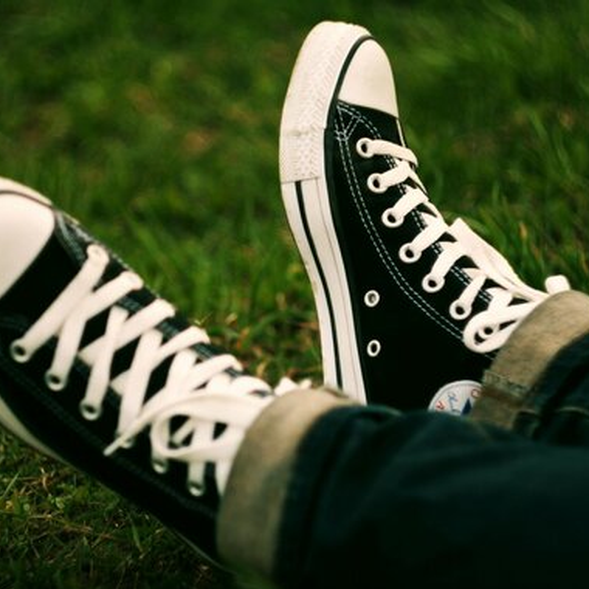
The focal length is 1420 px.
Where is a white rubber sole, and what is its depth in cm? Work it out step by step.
Position in the image: (316, 196)
Opposite edges: (313, 28), (332, 385)
Size in the image = sqrt((332 - 313)^2 + (385 - 28)^2) = 358 px
Physical size ≈ 20.5 cm
Distance = focal length * physical size / size in the image = 1420 * 20.5 / 358 = 81.3 cm
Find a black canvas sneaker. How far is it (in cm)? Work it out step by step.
Position in the image: (385, 239)
Opposite edges: (307, 37), (459, 413)
Size in the image = sqrt((459 - 307)^2 + (413 - 37)^2) = 406 px
Physical size ≈ 22.5 cm
Distance = focal length * physical size / size in the image = 1420 * 22.5 / 406 = 78.7 cm
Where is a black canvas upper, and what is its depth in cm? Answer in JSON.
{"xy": [65, 402], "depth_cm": 69.8}
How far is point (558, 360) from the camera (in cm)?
65.4
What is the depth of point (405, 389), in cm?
75.6
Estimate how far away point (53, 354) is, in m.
0.70
